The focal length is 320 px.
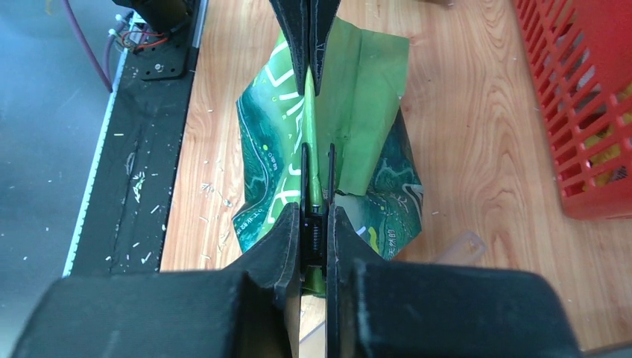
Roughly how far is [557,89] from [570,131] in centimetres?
4.2

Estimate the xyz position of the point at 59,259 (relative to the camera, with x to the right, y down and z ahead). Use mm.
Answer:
(-314, 103, 393)

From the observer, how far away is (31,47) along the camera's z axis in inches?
20.93

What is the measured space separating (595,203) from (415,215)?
0.135 meters

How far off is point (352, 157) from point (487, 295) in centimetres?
17.9

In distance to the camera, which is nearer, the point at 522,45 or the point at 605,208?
the point at 605,208

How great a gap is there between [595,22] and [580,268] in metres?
0.199

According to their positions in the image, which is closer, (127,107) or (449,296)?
(449,296)

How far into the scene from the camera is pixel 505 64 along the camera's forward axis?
1.137ft

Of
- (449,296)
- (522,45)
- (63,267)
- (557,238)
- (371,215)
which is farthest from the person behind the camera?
(63,267)

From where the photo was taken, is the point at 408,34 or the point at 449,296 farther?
the point at 408,34

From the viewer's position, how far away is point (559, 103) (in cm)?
27.5

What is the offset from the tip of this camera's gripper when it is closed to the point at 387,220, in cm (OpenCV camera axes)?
(5.6, 1.1, 6.5)

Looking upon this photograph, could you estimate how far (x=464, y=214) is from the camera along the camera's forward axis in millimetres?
311

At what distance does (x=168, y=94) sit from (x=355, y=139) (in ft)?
1.085

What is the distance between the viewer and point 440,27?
37.8 cm

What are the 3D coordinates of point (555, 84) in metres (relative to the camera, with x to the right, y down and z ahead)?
(0.210, -0.080, 0.273)

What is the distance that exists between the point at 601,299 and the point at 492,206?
11.0cm

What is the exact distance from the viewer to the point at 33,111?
48.4 centimetres

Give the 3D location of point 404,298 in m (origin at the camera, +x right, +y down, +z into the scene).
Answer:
(0.009, 0.012, 0.032)

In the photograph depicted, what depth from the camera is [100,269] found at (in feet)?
1.236

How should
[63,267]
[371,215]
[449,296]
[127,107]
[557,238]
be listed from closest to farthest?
[449,296]
[371,215]
[557,238]
[63,267]
[127,107]

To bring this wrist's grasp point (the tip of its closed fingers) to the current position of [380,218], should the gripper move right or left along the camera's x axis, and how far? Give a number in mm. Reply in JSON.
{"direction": "right", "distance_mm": 51}

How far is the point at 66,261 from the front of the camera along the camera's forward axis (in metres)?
0.390

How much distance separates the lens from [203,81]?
1.422ft

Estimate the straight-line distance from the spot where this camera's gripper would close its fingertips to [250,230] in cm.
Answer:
9.0

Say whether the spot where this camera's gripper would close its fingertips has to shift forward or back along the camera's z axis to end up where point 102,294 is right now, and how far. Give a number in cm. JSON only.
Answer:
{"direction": "back", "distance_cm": 11.7}
